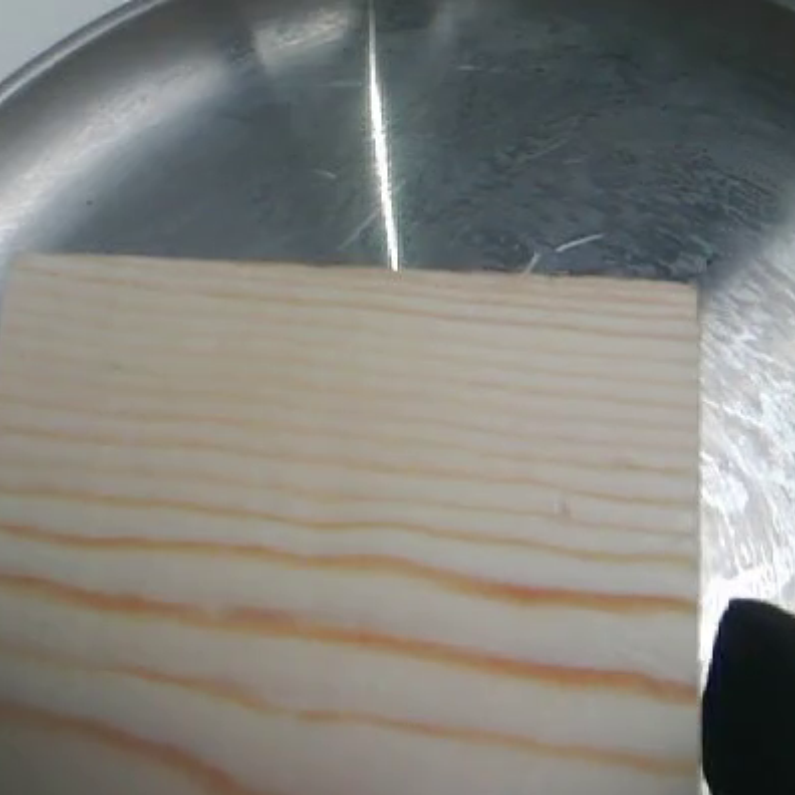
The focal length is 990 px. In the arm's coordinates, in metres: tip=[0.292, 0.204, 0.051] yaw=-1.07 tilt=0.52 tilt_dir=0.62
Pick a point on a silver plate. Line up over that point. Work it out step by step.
Silver plate: at (727, 145)
Spot straight below the gripper: (322, 719)
Gap right in the picture: about 0.077 m
Gap up in the picture: about 0.105 m
Picture right, in the arm's axes = (cos(yaw), sin(yaw)) = (cos(-1.07), sin(-1.07)) = (0.480, -0.877)
Picture up, in the arm's axes = (-sin(yaw), cos(yaw)) = (0.877, 0.480)
Move = gap right * picture right + gap up * picture up = 0.077 * (0.480, -0.877) + 0.105 * (0.877, 0.480) = (0.129, -0.017) m
Goal = tip + move = (0.292, 0.204) + (0.129, -0.017) = (0.421, 0.187) m
Length of the move = sqrt(0.129^2 + (-0.017)^2) = 0.130 m
Already lined up (within 0.02 m)? 0.130 >= 0.02, so no
